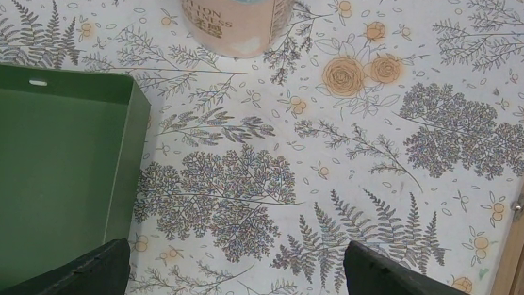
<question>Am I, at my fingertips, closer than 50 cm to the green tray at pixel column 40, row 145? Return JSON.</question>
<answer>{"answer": true}</answer>
